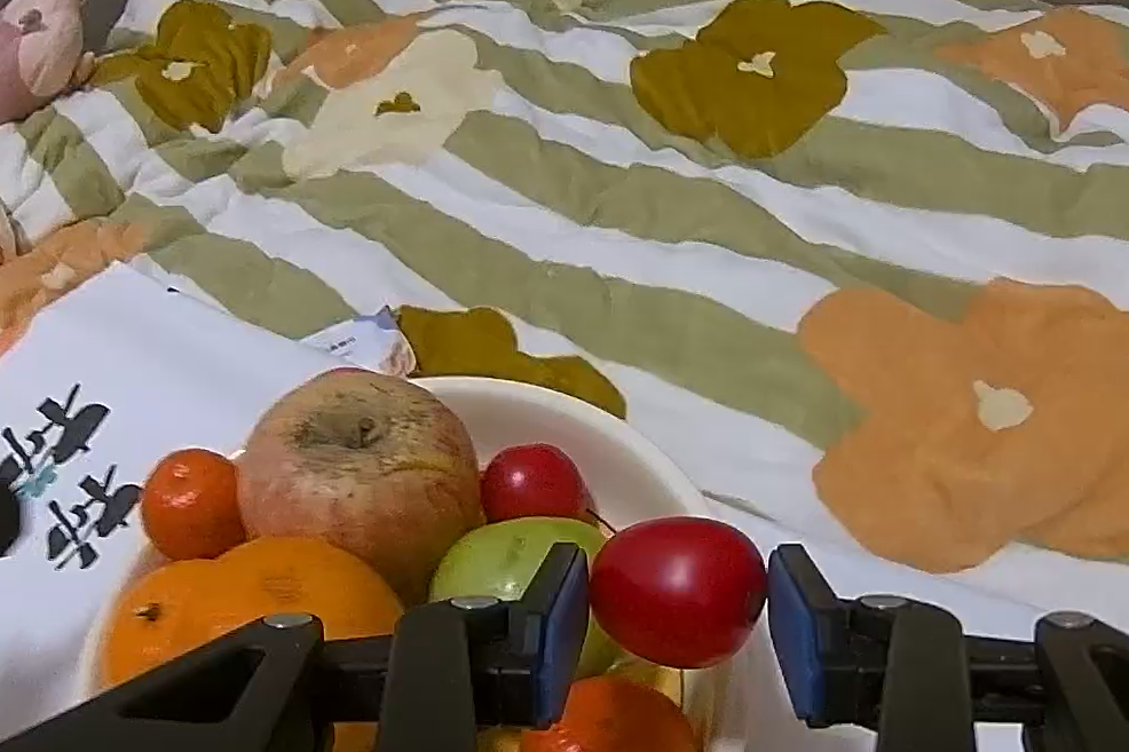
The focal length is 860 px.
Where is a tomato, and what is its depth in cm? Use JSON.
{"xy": [680, 585], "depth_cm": 13.5}
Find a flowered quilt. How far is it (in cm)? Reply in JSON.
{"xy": [1106, 311], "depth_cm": 53.9}
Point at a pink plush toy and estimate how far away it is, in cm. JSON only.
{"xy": [25, 53], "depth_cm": 83.3}
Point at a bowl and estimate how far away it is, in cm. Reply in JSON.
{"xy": [623, 466], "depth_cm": 24.8}
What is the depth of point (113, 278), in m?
0.432
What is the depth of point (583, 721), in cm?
17.4
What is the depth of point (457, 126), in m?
0.808
